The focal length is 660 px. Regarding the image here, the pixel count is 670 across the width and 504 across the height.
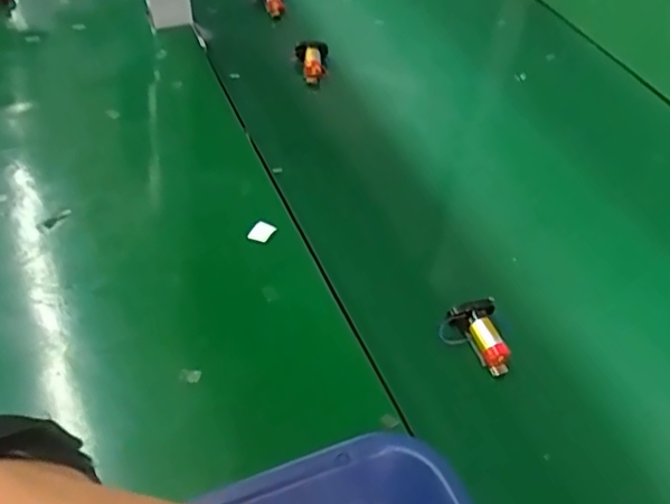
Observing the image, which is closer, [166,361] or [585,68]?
[166,361]

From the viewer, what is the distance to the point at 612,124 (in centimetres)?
62.2

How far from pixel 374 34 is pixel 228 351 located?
43.5 centimetres

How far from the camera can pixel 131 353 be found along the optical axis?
42.9 cm

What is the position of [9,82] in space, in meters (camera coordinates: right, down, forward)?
(-0.305, -0.159, 0.611)

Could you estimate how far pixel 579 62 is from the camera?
2.204 feet

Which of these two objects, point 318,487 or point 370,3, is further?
point 370,3

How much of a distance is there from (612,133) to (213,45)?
0.40 m

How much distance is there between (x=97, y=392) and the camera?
0.42m

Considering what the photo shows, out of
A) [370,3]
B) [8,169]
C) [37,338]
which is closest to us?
[37,338]

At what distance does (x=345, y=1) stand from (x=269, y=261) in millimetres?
424

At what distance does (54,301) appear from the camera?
442 mm

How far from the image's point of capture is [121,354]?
42.8 centimetres

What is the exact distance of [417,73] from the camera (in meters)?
0.66

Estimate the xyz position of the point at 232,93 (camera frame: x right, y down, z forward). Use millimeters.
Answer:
(-102, -156, 647)

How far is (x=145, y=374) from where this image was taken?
42.7 centimetres

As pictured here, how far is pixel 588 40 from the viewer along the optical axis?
0.70 m

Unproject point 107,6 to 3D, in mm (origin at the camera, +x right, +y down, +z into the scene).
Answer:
(-256, -276, 734)

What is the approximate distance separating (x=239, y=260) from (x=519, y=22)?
1.571ft

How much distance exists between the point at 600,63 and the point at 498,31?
5.09 inches

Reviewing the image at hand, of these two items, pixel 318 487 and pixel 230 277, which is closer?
pixel 318 487

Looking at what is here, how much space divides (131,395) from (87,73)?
34.6cm

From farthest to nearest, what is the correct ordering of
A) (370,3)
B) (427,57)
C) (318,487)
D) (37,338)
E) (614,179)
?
1. (370,3)
2. (427,57)
3. (614,179)
4. (37,338)
5. (318,487)
